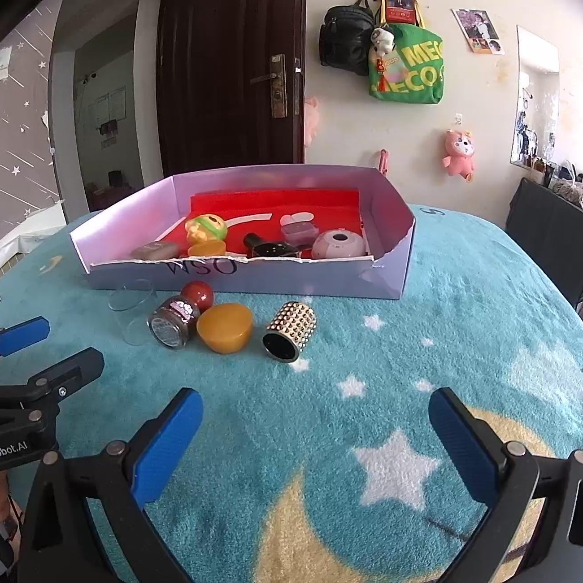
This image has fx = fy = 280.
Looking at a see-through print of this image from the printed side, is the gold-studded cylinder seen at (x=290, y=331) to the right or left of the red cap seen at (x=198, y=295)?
right
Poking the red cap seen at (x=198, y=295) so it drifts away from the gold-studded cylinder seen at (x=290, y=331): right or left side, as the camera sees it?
right
